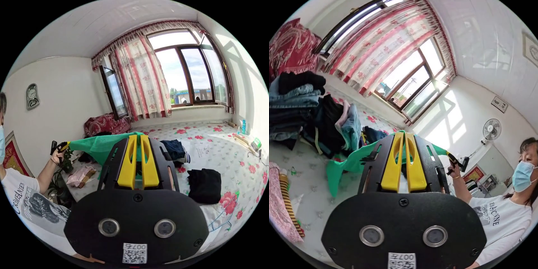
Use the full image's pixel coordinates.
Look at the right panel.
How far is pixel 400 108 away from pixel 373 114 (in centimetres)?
97.3

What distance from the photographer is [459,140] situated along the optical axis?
6.601 ft

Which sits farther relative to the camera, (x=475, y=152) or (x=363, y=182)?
(x=475, y=152)

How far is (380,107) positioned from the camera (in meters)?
2.078

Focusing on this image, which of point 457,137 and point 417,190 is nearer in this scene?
point 417,190

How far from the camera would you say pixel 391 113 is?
2.386 metres

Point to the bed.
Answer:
(312,181)

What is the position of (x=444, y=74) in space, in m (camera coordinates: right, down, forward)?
(1.286, -1.889, 2.306)

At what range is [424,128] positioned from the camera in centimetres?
262.7

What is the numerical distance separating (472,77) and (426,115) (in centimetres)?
193.4

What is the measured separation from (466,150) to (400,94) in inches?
91.60

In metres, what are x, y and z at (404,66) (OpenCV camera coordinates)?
(0.018, -1.692, 1.858)

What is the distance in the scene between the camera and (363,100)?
176.0 centimetres

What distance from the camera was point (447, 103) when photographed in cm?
238.8

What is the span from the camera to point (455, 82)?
92.22 inches

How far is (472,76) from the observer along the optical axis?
1830 mm

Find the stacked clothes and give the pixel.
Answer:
(290, 104)

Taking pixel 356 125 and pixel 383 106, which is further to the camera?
pixel 383 106

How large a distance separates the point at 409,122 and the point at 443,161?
60.53 inches
